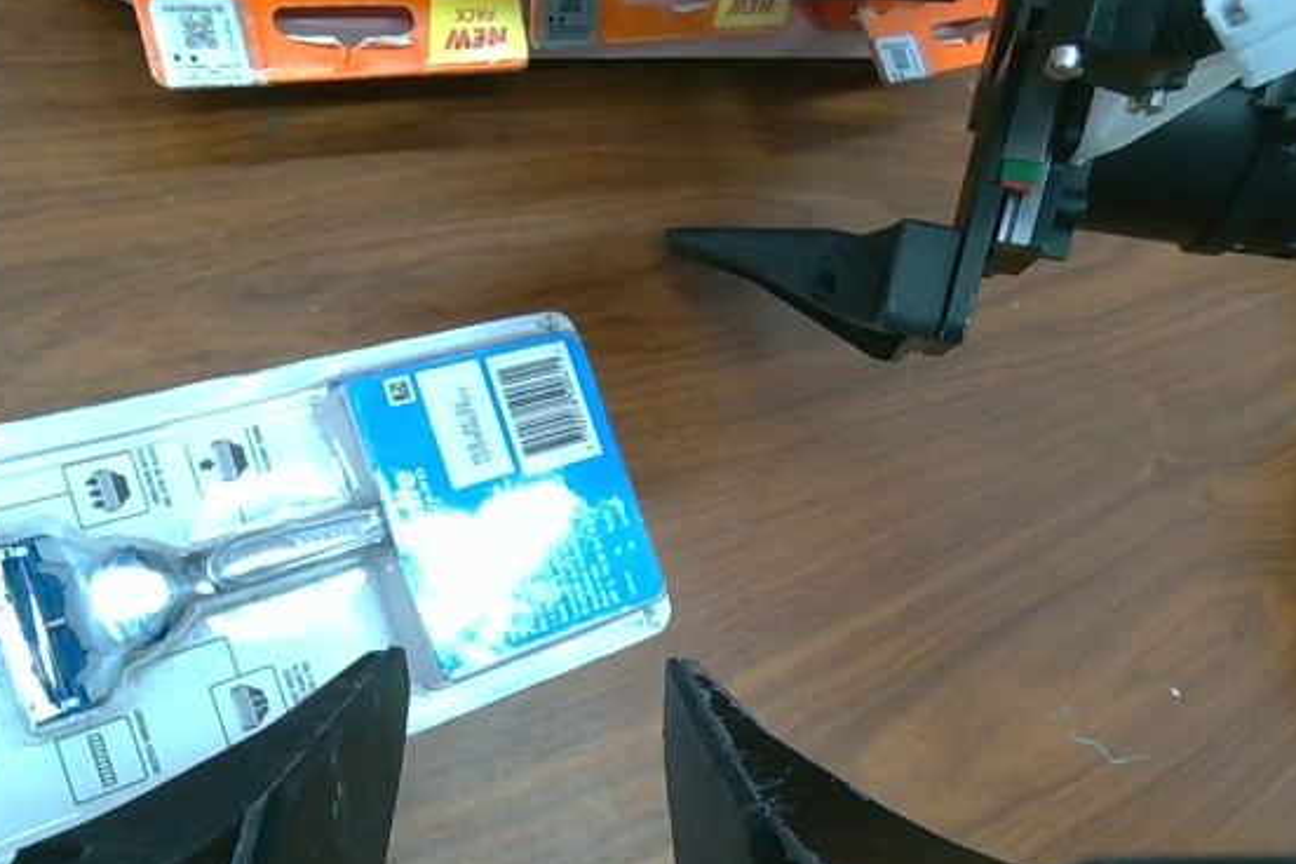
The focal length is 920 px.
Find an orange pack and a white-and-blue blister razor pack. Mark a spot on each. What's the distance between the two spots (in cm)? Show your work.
Orange pack: pixel (264, 19), depth ≈ 21.9 cm
White-and-blue blister razor pack: pixel (137, 576), depth ≈ 20.9 cm
Offset in the image plane ≈ 13.6 cm
Depth offset = 21.9 − 20.9 = 1.0 cm
Total distance = √(offset in the image plane² + depth offset²) = √(13.6² + 1.0²) = 13.6 cm
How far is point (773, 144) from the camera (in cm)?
33.5
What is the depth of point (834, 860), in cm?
7.1
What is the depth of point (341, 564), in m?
0.238
